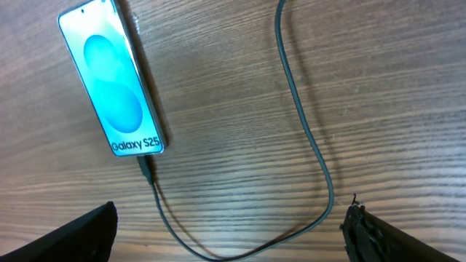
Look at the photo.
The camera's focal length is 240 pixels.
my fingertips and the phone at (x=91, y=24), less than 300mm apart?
Yes.
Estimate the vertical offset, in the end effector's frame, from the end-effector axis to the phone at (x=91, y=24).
Up 71mm.
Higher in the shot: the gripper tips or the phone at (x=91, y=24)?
The phone at (x=91, y=24).
